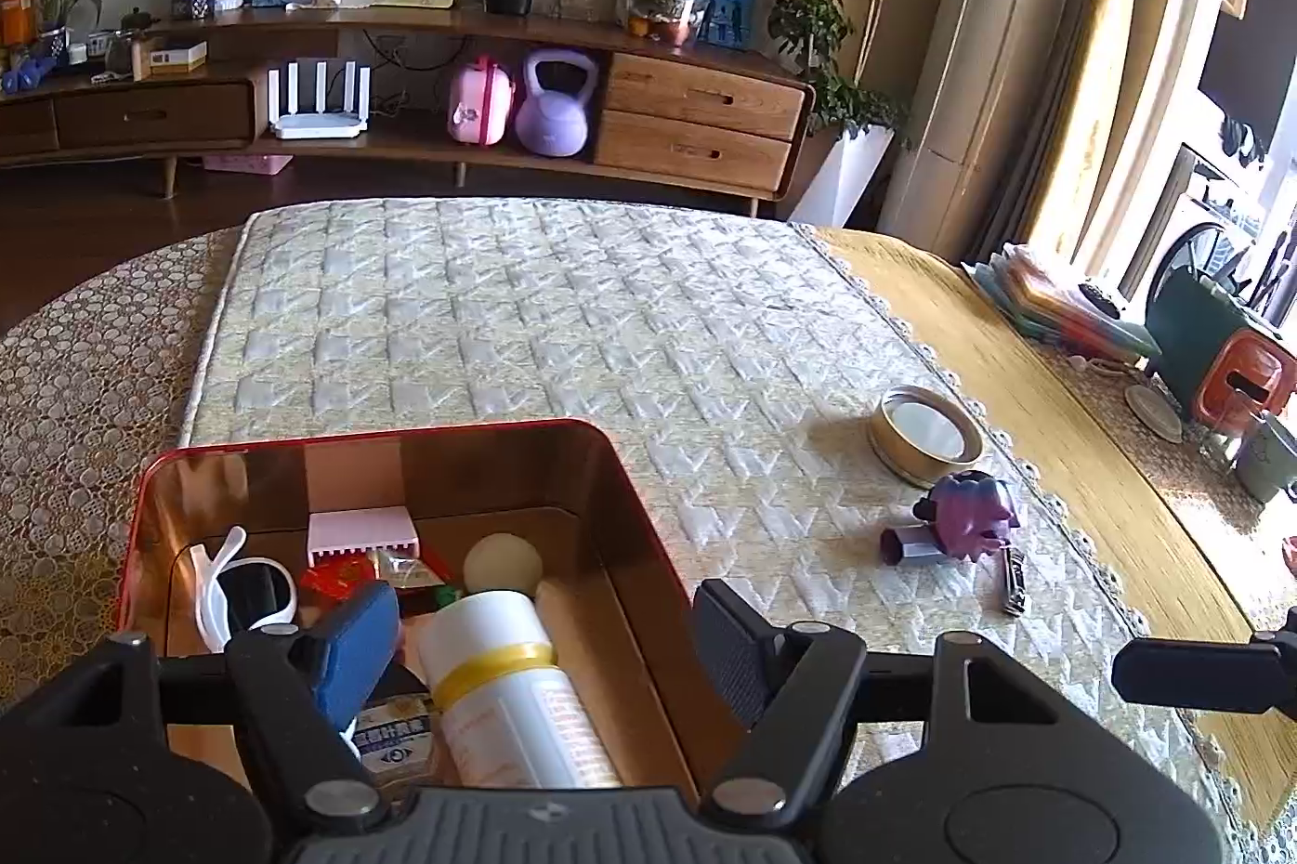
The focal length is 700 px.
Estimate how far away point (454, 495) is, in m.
0.290
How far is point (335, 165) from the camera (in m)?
1.774
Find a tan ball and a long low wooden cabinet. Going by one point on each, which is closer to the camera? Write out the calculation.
Tan ball: pixel (503, 563), depth: about 26.2 cm
Long low wooden cabinet: pixel (694, 115), depth: about 153.5 cm
Comparison: 26.2 < 153.5
Closer to the camera: tan ball
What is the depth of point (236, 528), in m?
0.251
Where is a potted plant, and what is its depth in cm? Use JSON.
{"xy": [822, 40], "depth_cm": 153.4}
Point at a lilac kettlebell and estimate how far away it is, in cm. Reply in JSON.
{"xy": [554, 105], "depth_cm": 152.5}
